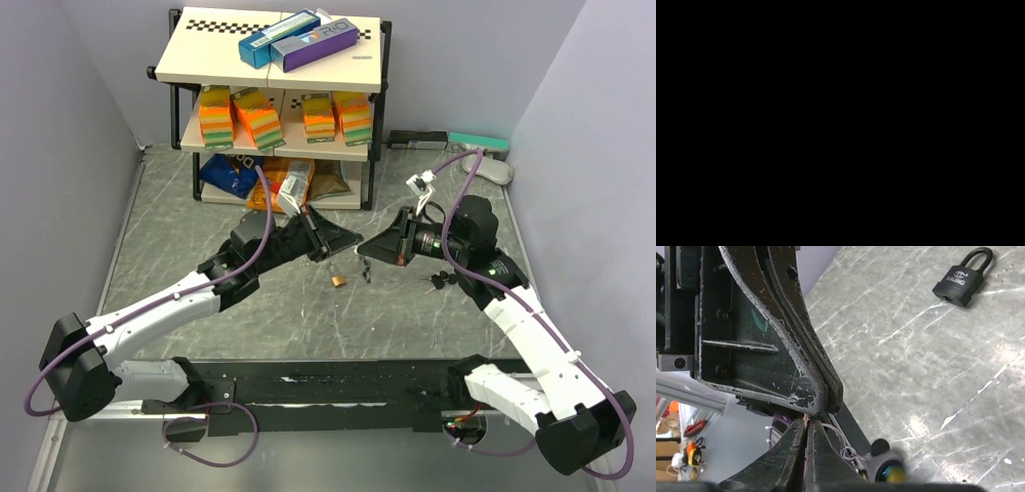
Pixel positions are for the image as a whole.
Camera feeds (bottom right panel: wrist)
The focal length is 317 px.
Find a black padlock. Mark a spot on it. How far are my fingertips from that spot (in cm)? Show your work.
Where the fingertips would meet: pixel (807, 425), depth ≈ 14.9 cm
Black padlock: pixel (965, 276), depth ≈ 44.5 cm
Ahead = object depth − fingertip depth = 44.5 − 14.9 = 29.6 cm
Right of the fingertips ≈ 21.3 cm
Down from the fingertips ≈ -17.5 cm
Distance = √(ahead² + right² + down²) = √(29.6² + 21.3² + (-17.5)²) = 40.4 cm
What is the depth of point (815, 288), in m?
0.775
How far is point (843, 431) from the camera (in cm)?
56.0
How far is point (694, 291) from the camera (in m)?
0.170
